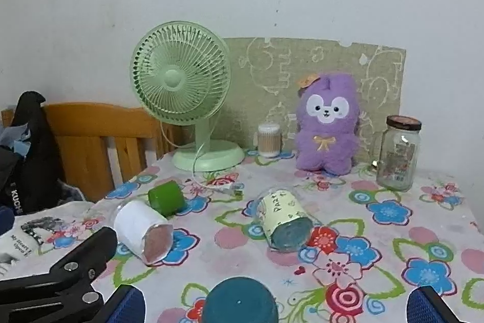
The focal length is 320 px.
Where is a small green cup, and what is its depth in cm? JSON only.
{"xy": [166, 197], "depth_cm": 49.6}
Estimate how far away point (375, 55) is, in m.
0.635
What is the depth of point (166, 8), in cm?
68.5
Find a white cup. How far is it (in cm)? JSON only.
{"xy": [142, 230], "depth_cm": 37.4}
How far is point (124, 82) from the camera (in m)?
0.805
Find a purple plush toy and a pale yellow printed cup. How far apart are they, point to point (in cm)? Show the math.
Purple plush toy: pixel (325, 125), depth: about 63.8 cm
Pale yellow printed cup: pixel (282, 219), depth: about 40.9 cm
Gap in the image plane: about 20.1 cm
Depth gap = 63.8 - 40.9 = 22.9 cm
Straight-line distance = sqrt(gap in the image plane^2 + depth gap^2) = sqrt(20.1^2 + 22.9^2) = 30.5 cm
